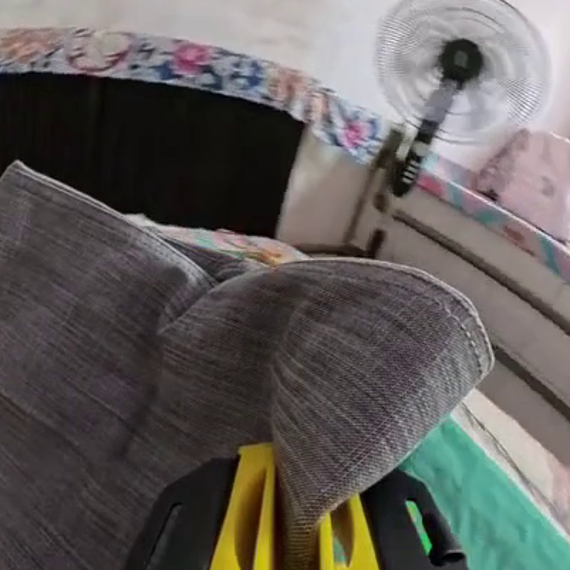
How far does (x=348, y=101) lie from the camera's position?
158.4 cm

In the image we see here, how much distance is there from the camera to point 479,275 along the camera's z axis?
158.4 centimetres

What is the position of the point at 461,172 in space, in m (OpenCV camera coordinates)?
(1.043, -0.757, 2.400)

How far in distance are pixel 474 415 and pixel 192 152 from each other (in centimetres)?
111.4

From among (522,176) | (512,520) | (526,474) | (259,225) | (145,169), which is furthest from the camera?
(522,176)

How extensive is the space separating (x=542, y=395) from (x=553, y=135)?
2003 millimetres

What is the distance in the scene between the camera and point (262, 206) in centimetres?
154.1

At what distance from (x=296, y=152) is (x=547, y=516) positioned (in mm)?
1377

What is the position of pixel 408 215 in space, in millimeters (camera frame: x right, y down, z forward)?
(546, -340, 1832)

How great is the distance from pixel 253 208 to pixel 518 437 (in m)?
1.16

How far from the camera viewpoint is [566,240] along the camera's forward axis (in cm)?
208.5

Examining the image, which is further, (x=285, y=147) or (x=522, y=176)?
(x=522, y=176)

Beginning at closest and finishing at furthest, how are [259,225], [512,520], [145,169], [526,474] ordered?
[512,520], [526,474], [145,169], [259,225]

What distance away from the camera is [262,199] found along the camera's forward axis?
1524 millimetres

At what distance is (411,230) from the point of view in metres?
1.82

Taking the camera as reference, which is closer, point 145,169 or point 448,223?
point 145,169

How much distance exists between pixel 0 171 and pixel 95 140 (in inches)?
10.54

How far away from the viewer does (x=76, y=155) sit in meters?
1.07

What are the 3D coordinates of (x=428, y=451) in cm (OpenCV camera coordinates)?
(26.3, 28.5, 64.8)

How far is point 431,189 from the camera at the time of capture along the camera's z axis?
5.728ft

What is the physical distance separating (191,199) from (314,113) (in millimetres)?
536

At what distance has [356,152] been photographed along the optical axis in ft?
5.63

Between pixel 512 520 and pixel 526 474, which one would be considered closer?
pixel 512 520
